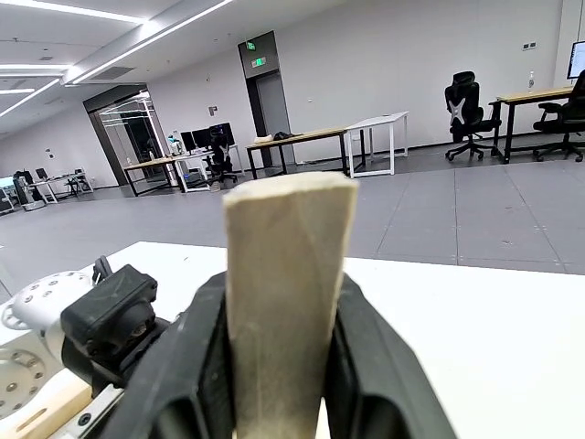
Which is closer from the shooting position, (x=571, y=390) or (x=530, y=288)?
(x=571, y=390)

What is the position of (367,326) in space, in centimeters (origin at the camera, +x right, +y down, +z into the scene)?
(1.8, 1.9, 6.2)

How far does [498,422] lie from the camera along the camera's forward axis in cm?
21.5

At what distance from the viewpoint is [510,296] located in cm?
32.5

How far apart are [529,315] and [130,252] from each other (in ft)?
2.60

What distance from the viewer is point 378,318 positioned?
0.211 feet

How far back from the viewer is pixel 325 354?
65 millimetres

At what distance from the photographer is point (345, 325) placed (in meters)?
0.06

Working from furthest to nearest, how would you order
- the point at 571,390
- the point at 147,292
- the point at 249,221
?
the point at 571,390
the point at 147,292
the point at 249,221

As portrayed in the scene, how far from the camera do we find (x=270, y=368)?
0.212ft

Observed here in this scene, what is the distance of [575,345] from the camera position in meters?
0.25

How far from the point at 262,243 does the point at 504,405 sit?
0.28m

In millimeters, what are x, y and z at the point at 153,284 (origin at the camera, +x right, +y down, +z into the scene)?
(-81, 26, 164)

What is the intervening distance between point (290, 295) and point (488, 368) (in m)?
0.29

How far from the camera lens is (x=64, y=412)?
0.970ft

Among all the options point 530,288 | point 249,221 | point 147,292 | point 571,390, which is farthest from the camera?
point 530,288

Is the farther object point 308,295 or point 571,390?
point 571,390

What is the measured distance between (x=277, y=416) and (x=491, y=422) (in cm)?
23.8

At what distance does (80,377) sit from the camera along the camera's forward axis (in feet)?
0.61

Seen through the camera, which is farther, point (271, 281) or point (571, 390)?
point (571, 390)

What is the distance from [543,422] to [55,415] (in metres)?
0.46

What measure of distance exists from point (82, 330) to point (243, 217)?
0.14m

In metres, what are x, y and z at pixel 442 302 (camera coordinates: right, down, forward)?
(0.188, 0.075, 0.341)
